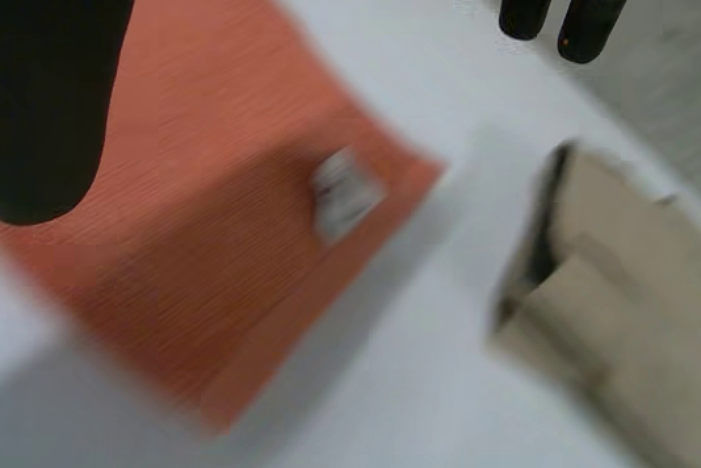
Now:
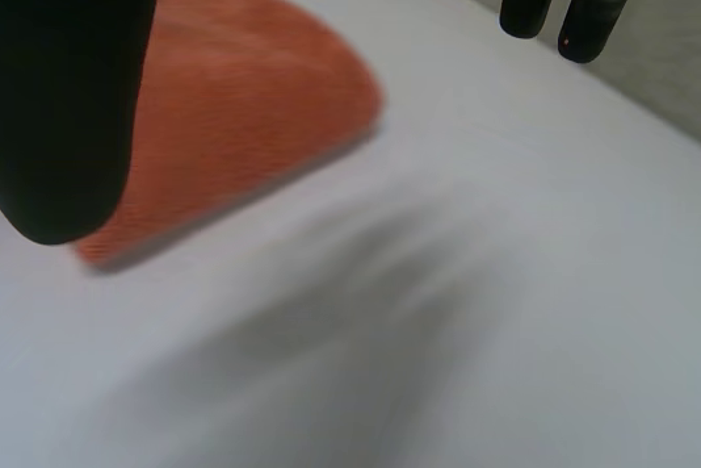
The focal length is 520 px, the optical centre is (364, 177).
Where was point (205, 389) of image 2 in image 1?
out of view
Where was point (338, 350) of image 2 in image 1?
out of view
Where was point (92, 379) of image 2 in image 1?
out of view
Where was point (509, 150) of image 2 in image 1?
out of view
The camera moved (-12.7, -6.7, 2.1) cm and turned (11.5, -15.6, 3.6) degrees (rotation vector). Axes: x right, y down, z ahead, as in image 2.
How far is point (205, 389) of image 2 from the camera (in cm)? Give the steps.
Match in image 1: out of view, so can't triangulate
Depth by eye ~ 18.6 cm
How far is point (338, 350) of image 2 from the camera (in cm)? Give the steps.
Match in image 1: out of view, so can't triangulate
Depth by eye ~ 21.7 cm
